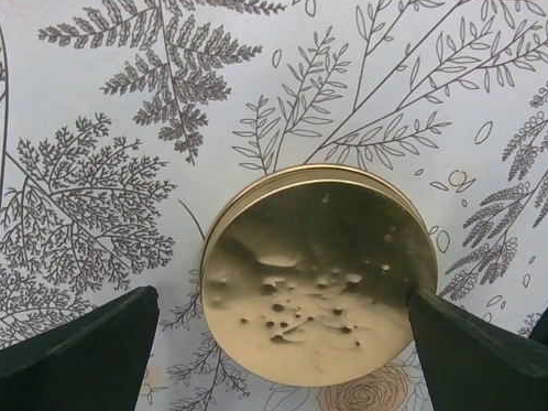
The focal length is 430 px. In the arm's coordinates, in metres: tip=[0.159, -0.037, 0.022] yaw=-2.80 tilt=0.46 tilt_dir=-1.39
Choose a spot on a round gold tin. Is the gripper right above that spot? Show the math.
Round gold tin: pixel (316, 253)
Spot straight below the gripper: (283, 298)
Gap right in the picture ~ 0.010 m
Gap up in the picture ~ 0.018 m
Picture right, in the arm's axes = (cos(yaw), sin(yaw)) = (cos(-2.80), sin(-2.80)) = (-0.942, -0.335)
Picture up, in the arm's axes = (-sin(yaw), cos(yaw)) = (0.335, -0.942)
Move = gap right * picture right + gap up * picture up = 0.010 * (-0.942, -0.335) + 0.018 * (0.335, -0.942) = (-0.003, -0.020) m
Target = tip + move = (0.159, -0.037) + (-0.003, -0.020) = (0.156, -0.057) m
Length of the move = sqrt((-0.003)**2 + (-0.020)**2) = 0.02022 m
Lined up (within 0.02 m)? 0.02022 >= 0.02, so no
